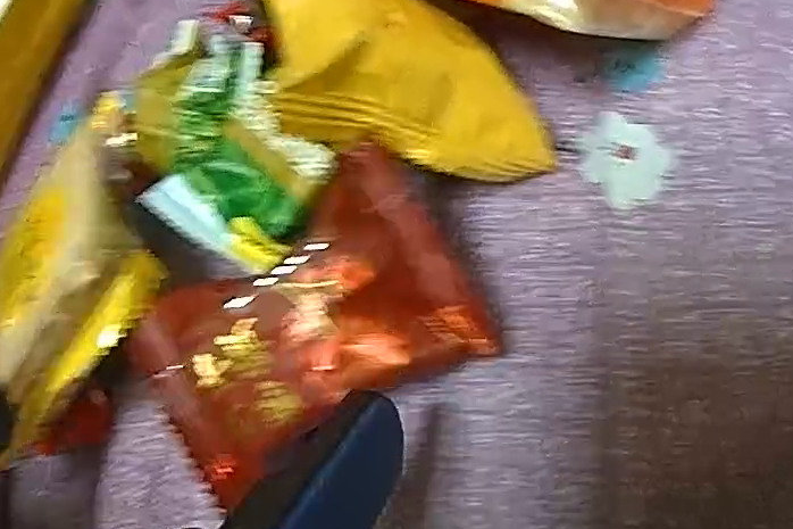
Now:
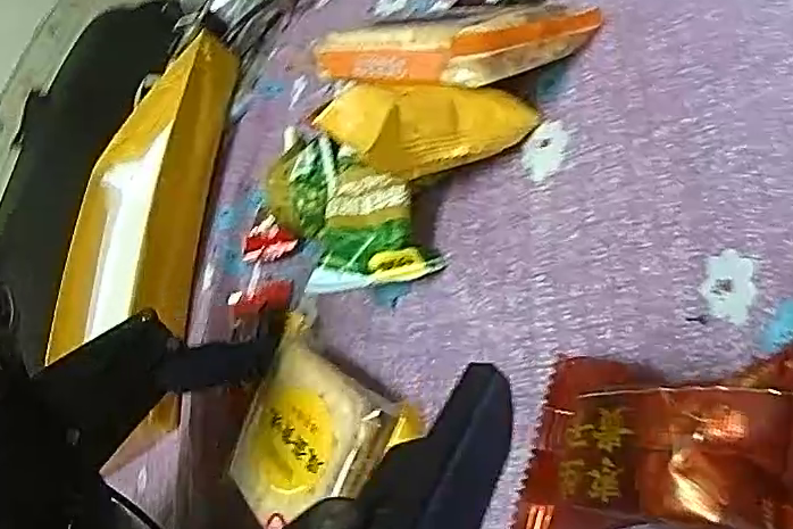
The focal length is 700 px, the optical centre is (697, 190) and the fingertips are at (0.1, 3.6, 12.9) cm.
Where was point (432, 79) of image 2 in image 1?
out of view
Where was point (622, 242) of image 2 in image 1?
[785, 348]
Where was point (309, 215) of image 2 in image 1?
[193, 157]
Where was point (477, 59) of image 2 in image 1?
out of view
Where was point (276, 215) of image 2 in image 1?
[142, 141]
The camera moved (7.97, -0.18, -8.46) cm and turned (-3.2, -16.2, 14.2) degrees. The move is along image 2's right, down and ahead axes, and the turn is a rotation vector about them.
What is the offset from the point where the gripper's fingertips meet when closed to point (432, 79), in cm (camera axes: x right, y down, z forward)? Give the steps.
In image 1: out of view, so can't triangulate
Depth by eye ≈ 22.7 cm
Right of the camera ≈ -9.2 cm
Down from the camera ≈ -3.8 cm
From the fingertips = (right, down, depth) − fingertips = (-9.2, -3.8, 22.7) − (0.1, 3.6, 12.9) = (-9.3, -7.4, 9.8) cm
Is that point where the fingertips would close? no
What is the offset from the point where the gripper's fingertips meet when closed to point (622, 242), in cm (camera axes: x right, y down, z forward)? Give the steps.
In image 1: (785, 348)
Lens distortion: small
Without the rotation = (785, 348) rotated by (3.2, 16.2, -14.2) degrees = (1031, 265)
Disparity in x = 1031 − 622 = 409 px
Pixels from centre = 1031 − 697 = 334 px
Depth = (focal length × move right − pixels from centre × move ahead) / disparity = (700 × 7.97 − 334 × (-8.46)) / 409 = (5579 − (-2825.64)) / 409 = 8404.64 / 409 = 20.5 cm
Right of the camera = (x − centre x) × depth / focal length = (622 − 697) × 20.5 / 700 = -2.2 cm
Down from the camera = (y − centre y) × depth / focal length = (242 − 190) × 20.5 / 700 = 1.5 cm
From the fingertips = (right, down, depth) − fingertips = (-2.2, 1.5, 20.5) − (0.1, 3.6, 12.9) = (-2.3, -2.1, 7.6) cm
Is that point where the fingertips would close? no
